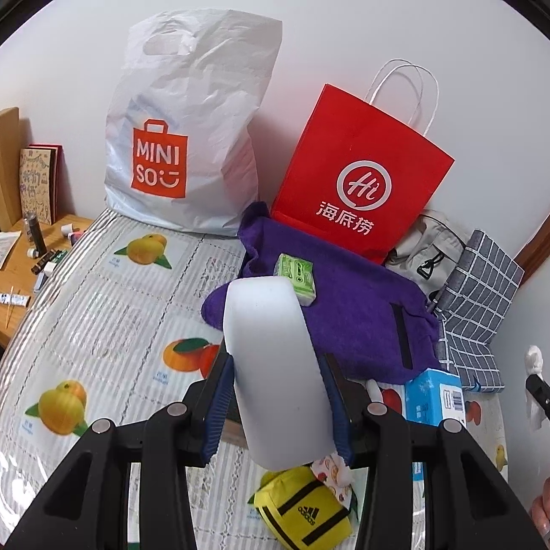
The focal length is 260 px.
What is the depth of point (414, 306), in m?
0.435
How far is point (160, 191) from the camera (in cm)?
29.5
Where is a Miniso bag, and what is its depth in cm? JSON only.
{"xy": [158, 125], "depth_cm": 22.6}
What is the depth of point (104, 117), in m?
0.364
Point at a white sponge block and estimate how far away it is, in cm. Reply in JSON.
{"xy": [283, 403], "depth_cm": 9.1}
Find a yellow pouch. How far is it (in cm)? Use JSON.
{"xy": [302, 512], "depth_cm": 18.7}
